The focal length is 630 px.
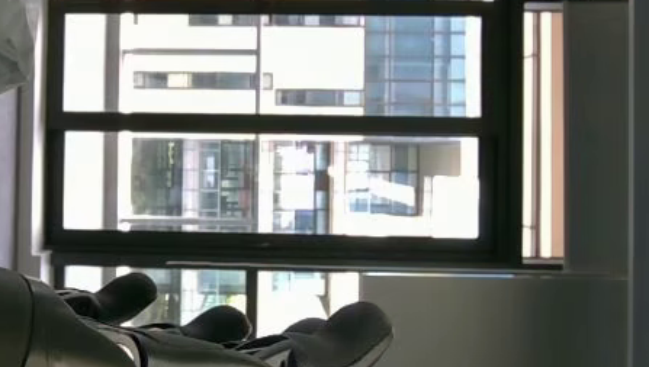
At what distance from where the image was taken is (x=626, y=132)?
9.326 feet

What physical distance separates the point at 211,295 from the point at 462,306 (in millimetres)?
1092

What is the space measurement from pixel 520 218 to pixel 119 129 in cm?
187.1

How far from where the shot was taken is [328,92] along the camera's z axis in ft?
9.69

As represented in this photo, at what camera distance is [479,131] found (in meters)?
2.99

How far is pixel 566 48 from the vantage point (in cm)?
290.5

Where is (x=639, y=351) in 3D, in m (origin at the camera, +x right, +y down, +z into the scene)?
(1.171, 0.631, 2.600)

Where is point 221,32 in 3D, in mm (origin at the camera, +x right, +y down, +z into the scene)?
(-493, -721, 2917)

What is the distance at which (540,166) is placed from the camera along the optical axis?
2998mm

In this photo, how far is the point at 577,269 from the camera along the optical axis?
2862 millimetres

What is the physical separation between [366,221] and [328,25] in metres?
0.93

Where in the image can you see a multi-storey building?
(264, 186)

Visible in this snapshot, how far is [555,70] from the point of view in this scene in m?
2.93

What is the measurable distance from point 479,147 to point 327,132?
697 millimetres

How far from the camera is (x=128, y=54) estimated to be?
287.6 centimetres

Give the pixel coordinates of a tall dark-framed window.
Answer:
[270,54]
